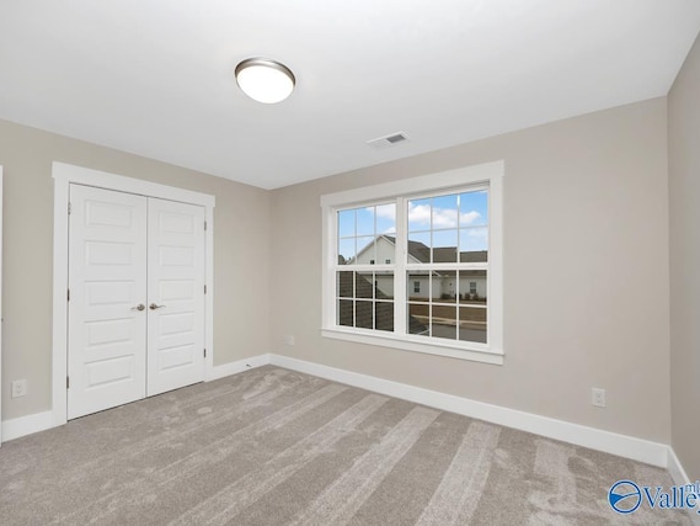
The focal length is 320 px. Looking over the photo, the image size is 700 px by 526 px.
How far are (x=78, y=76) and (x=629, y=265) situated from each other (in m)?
3.95

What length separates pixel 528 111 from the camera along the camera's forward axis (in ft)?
8.12

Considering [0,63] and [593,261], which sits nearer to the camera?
[0,63]

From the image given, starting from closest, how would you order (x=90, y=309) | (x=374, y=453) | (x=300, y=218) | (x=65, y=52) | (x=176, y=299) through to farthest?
1. (x=65, y=52)
2. (x=374, y=453)
3. (x=90, y=309)
4. (x=176, y=299)
5. (x=300, y=218)

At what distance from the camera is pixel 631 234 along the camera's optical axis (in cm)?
234

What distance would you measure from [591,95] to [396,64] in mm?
1450

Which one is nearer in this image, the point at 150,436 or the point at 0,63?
the point at 0,63

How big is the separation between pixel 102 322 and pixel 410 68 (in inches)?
135

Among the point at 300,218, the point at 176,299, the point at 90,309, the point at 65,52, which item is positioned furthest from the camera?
the point at 300,218

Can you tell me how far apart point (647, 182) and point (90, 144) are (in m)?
4.64

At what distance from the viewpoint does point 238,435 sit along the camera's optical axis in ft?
8.36

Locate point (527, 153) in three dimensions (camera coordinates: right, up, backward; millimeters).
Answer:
(1508, 936, -2743)

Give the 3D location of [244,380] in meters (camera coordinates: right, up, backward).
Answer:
(-1.30, -1.43, -3.85)

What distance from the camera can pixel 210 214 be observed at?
390 centimetres

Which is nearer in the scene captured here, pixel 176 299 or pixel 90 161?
pixel 90 161

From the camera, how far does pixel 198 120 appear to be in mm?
2557

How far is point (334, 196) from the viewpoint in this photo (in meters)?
3.96

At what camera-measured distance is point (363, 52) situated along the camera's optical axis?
1.80 m

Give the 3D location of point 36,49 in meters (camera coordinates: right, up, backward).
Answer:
(-1.76, 1.19, -1.73)

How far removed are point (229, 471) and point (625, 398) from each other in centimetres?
284

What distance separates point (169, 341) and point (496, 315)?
342 cm

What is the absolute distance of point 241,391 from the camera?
3.49m

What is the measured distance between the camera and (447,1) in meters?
1.48
